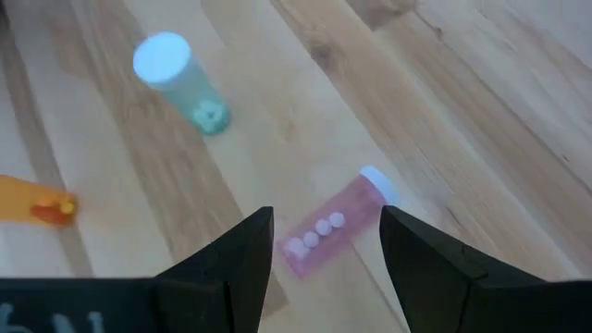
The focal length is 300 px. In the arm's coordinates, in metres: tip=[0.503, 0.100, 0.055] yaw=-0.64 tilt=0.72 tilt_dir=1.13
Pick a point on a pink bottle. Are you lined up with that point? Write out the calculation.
Pink bottle: pixel (326, 232)
Where the gripper would land, going straight down: (336, 236)
Offset right in the image: about -0.005 m
Offset up in the image: about 0.002 m
Image right, in the arm's axes = (cos(yaw), sin(yaw)) = (cos(-0.64), sin(-0.64)) = (0.802, -0.597)
Image up, in the arm's axes = (-sin(yaw), cos(yaw)) = (0.597, 0.802)
Move = offset right * image right + offset up * image up = -0.005 * (0.802, -0.597) + 0.002 * (0.597, 0.802) = (-0.003, 0.005) m
Target = tip + move = (0.503, 0.100) + (-0.003, 0.005) = (0.500, 0.105) m
Distance to move = sqrt((-0.003)^2 + 0.005^2) = 0.006 m
Lined up (within 0.02 m)? 0.006 < 0.02, so yes
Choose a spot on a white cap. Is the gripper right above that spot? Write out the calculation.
White cap: pixel (163, 59)
Where the gripper would land, going straight down: (336, 236)
Offset right in the image: about -0.070 m
Offset up in the image: about 0.069 m
Image right, in the arm's axes = (cos(yaw), sin(yaw)) = (cos(-0.64), sin(-0.64)) = (0.802, -0.597)
Image up, in the arm's axes = (-sin(yaw), cos(yaw)) = (0.597, 0.802)
Move = offset right * image right + offset up * image up = -0.070 * (0.802, -0.597) + 0.069 * (0.597, 0.802) = (-0.015, 0.097) m
Target = tip + move = (0.503, 0.100) + (-0.015, 0.097) = (0.488, 0.197) m
Distance to move = sqrt((-0.015)^2 + 0.097^2) = 0.098 m
Lined up (within 0.02 m)? 0.098 >= 0.02, so no
